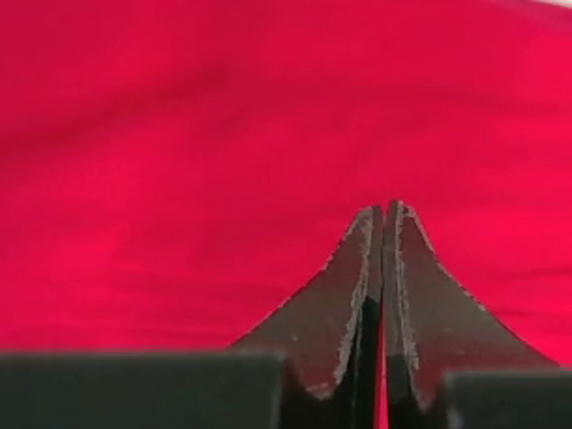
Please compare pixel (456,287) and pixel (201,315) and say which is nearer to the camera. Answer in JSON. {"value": "pixel (456,287)"}
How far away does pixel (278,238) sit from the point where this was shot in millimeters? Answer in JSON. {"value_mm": 229}
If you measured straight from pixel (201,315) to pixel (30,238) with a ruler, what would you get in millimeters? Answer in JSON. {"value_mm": 54}
